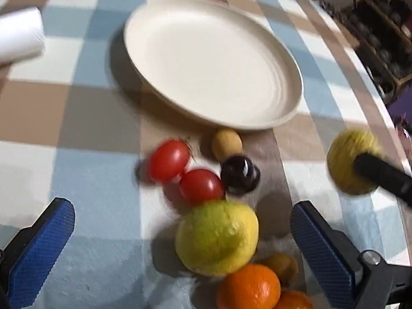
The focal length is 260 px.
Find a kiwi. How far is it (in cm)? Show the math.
Pixel: (225, 142)
Edge pixels: (210, 148), (240, 137)
Size in pixels = sqrt((240 - 210)**2 + (148 - 137)**2) = 32 px
Actual size ~ 2.5 cm
Distance from the camera = focal length * actual size / size in pixels = 260 * 2.5 / 32 = 20.3 cm
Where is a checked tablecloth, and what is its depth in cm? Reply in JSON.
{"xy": [29, 165], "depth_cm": 16.8}
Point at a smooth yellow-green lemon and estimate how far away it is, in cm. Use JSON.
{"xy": [216, 239], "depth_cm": 13.2}
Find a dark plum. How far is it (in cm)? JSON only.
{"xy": [240, 176], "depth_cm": 17.0}
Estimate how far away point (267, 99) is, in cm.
26.9
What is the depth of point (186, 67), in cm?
26.2
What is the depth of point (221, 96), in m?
0.253
